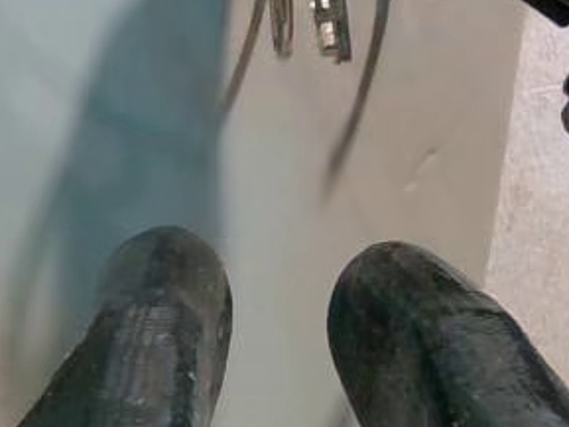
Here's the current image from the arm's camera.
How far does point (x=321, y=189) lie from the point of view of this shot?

About 0.188 m.

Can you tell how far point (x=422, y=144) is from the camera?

About 0.213 m.

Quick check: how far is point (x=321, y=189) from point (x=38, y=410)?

About 0.126 m.

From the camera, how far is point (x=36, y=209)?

About 0.133 m.

